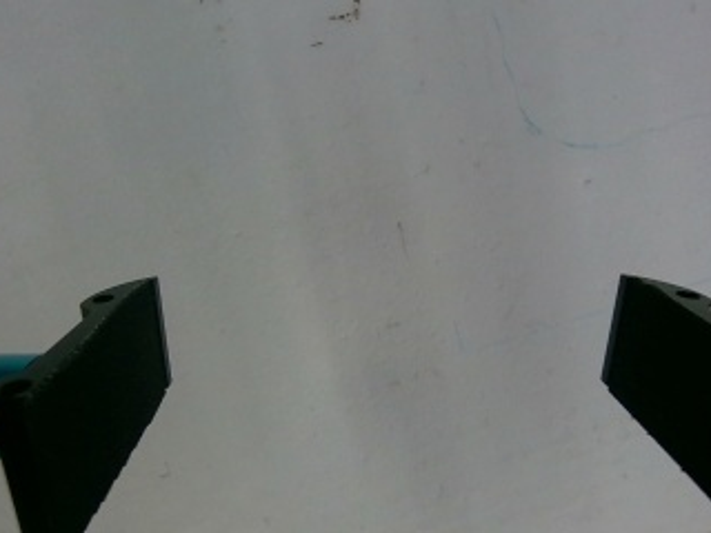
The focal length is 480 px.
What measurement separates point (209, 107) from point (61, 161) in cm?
6.9

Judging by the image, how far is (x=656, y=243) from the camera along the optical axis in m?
0.218

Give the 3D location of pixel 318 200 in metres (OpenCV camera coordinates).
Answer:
(-0.016, -0.028, 0.209)

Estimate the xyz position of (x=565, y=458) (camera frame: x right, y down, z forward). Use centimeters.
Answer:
(9.8, 9.0, 23.0)

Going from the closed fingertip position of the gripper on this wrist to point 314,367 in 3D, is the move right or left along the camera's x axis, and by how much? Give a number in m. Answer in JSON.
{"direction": "left", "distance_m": 0.022}

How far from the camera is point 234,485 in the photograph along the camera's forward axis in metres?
0.226

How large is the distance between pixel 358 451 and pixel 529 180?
0.145 meters

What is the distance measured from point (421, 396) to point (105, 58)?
0.662ft

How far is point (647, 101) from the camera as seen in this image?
209mm

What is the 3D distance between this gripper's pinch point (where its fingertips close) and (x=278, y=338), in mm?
114

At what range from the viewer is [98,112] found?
0.658 ft

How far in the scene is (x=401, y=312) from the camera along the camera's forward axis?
21.8 centimetres

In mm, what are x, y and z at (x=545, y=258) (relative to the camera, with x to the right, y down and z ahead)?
(83, -3, 217)

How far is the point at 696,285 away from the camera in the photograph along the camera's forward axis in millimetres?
221

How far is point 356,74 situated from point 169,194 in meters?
0.095

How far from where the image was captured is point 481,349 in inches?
8.72

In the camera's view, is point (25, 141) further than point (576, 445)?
No

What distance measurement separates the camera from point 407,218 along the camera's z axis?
212mm

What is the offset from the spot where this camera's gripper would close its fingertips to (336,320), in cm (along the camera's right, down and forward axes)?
(-1.2, 1.8, 10.4)

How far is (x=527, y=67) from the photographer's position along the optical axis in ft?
0.675

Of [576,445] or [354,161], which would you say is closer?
[354,161]

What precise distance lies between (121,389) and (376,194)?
0.490 feet

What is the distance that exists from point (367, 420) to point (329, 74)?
0.508 feet

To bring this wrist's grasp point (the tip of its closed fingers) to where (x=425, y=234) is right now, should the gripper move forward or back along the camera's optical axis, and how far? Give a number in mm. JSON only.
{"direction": "forward", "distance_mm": 101}

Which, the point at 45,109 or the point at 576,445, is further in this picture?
the point at 576,445
